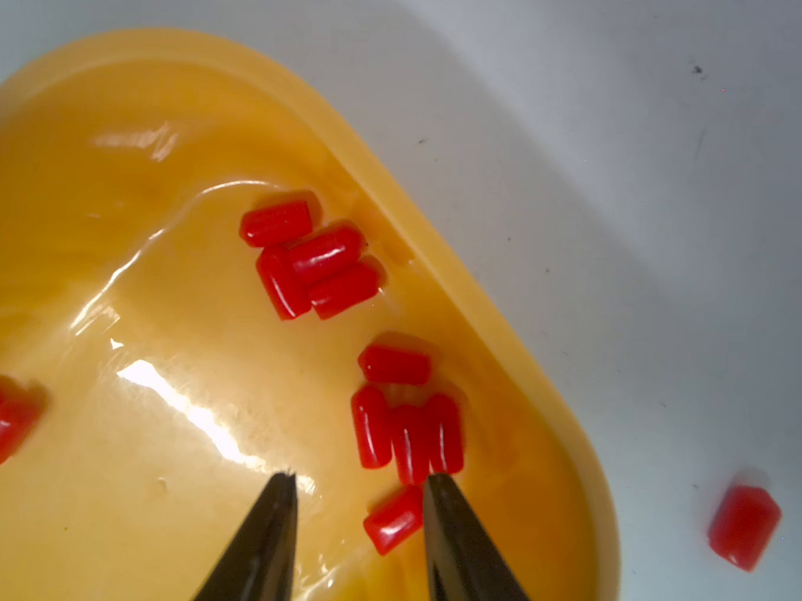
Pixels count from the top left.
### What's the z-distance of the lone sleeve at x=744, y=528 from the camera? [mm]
131 mm

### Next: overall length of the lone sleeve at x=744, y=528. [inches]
1.0 in

